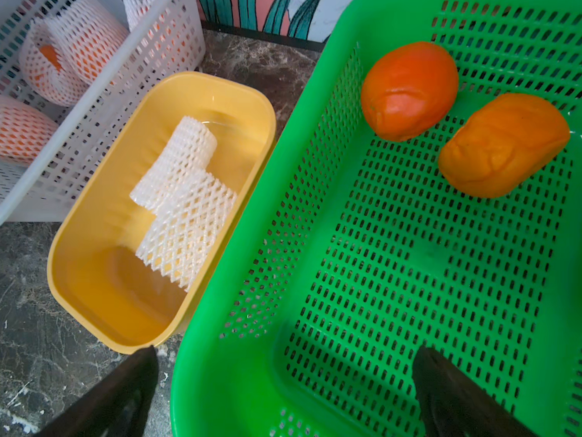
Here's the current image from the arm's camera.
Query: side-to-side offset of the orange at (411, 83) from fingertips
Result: 10.1 cm right
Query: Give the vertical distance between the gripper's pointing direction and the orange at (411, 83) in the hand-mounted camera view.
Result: 8.2 cm up
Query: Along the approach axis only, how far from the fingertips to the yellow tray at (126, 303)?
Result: Roughly 14.0 cm
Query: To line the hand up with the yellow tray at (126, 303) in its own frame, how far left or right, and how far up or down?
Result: 16.7 cm left; 11.3 cm down
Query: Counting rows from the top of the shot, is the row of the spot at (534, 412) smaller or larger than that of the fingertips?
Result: Larger
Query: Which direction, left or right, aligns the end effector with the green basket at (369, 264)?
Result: Right
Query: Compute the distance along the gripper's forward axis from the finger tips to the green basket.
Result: Roughly 13.2 cm
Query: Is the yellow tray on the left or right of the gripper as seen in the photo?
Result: Left
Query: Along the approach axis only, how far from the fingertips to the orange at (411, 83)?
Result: Roughly 16.8 cm
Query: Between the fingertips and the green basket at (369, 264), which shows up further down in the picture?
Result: The fingertips
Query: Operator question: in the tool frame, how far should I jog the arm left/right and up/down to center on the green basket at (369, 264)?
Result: 7.8 cm right; 5.9 cm down
